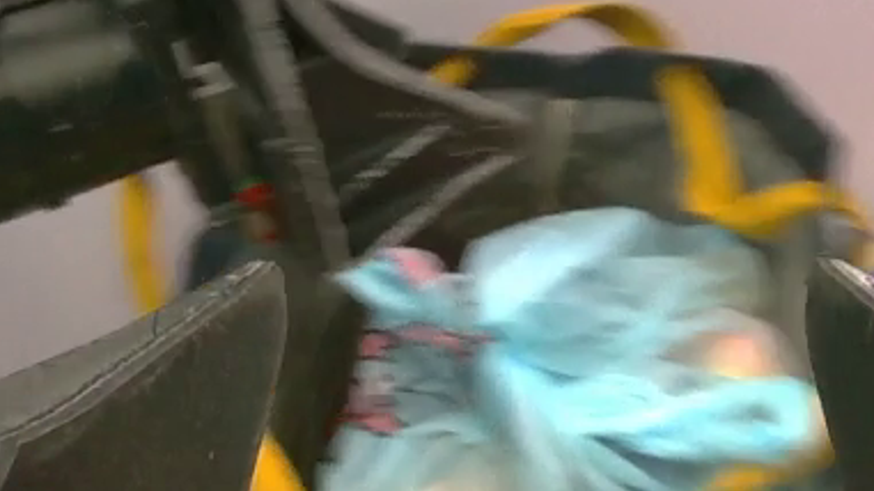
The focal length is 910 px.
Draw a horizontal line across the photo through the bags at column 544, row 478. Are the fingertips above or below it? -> above
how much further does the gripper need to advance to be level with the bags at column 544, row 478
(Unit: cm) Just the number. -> 6.3
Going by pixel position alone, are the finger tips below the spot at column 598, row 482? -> no
